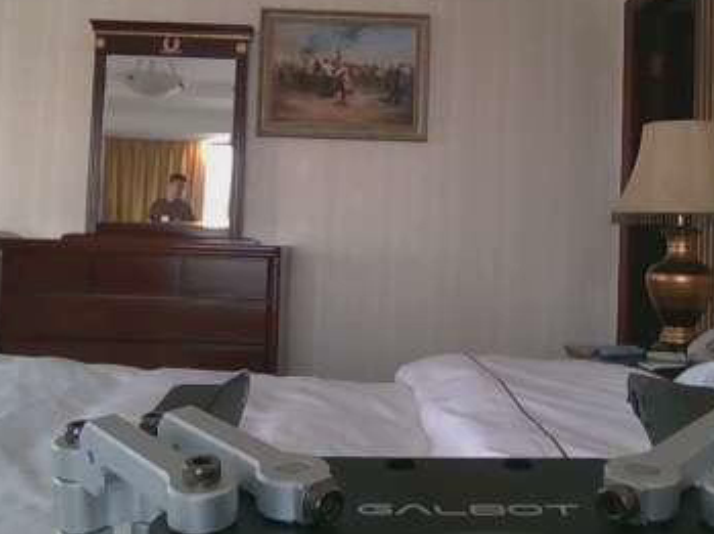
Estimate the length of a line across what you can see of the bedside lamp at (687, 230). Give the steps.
Actual span: about 56.9 cm
Edge pixels: (655, 123), (708, 299)
Span in the image = sqrt((708 - 655)^2 + (299 - 123)^2) = 184 px
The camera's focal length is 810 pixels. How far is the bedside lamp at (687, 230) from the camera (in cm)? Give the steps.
Distance from the camera = focal length * actual span / span in the image = 810 * 56.9 / 184 = 250.5 cm
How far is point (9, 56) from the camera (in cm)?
368.1
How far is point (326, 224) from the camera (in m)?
3.730
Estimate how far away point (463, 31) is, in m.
3.813
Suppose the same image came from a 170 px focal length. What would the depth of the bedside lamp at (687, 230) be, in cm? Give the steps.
Distance from the camera = focal length * actual span / span in the image = 170 * 56.9 / 184 = 52.6 cm
